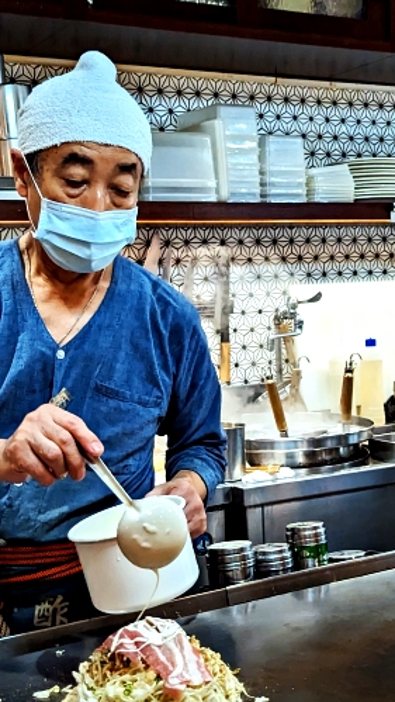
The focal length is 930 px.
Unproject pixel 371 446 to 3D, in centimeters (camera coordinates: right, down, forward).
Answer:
(64, 35, 337)

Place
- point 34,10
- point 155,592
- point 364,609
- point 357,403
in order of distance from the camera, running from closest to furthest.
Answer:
point 155,592
point 364,609
point 34,10
point 357,403

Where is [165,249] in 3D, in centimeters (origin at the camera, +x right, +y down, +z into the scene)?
(-12, -38, 352)

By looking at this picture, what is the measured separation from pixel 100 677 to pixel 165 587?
155 mm

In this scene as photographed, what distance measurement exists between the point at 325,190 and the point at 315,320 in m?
0.55

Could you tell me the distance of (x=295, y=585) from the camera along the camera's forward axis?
1.78 metres

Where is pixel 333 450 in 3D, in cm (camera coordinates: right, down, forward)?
(48, 35, 322)

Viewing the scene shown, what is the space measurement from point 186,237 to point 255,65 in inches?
27.8

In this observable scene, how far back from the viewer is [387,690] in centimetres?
129

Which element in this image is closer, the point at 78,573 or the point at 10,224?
the point at 78,573

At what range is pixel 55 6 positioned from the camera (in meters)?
2.81

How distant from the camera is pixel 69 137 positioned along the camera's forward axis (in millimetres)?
1687

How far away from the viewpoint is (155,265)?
11.3 feet

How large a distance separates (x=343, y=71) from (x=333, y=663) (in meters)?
2.87

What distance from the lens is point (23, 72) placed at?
10.7 ft

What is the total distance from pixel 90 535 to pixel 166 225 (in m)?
2.28

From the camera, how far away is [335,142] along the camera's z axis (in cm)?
396

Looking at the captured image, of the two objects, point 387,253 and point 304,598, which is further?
point 387,253

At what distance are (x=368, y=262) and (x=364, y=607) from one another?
2577 mm

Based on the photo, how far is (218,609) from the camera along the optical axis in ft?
5.46

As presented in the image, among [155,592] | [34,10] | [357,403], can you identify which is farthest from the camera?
[357,403]

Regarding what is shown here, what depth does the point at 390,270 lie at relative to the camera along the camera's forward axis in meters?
4.09
